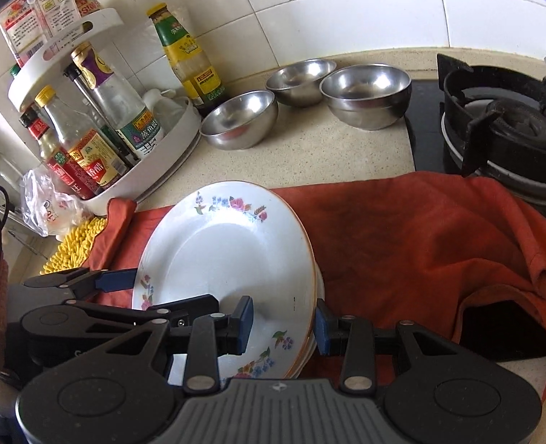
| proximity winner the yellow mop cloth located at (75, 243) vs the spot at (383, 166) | The spot at (383, 166) |
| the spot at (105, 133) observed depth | 36cm |
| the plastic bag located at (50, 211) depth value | 37cm |
